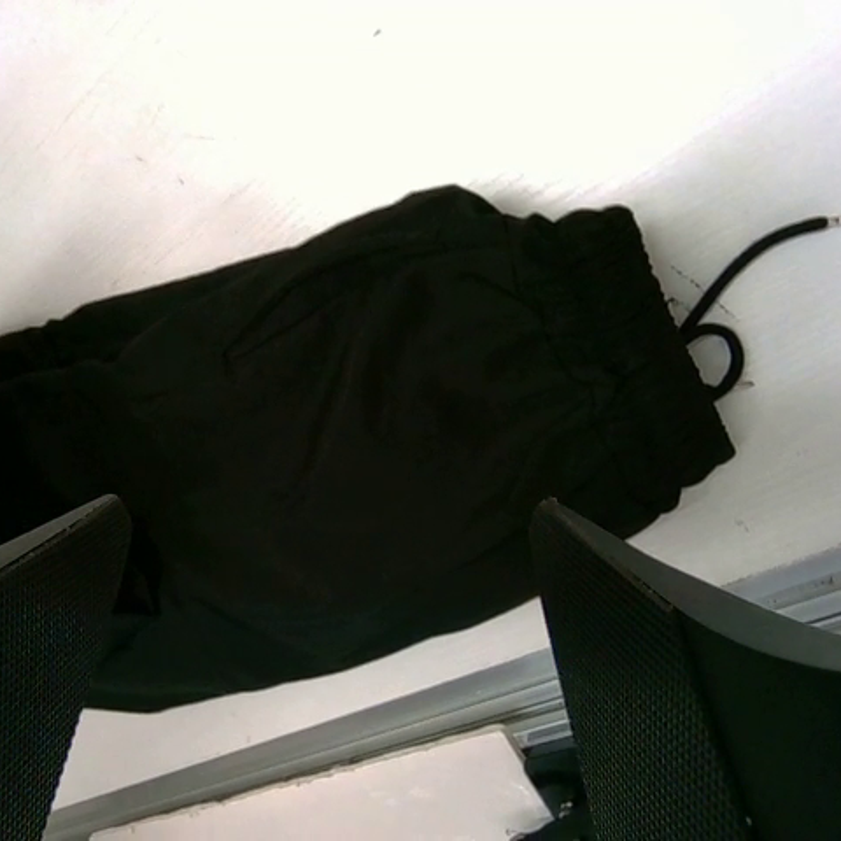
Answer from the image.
To get my fingers lined up with the trousers located at 356,438, which way and how far do I move sideways?
Answer:
0.6 cm right.
How much reach is still needed along the approach axis to get level with the trousers located at 356,438?
Answer:
10.9 cm.
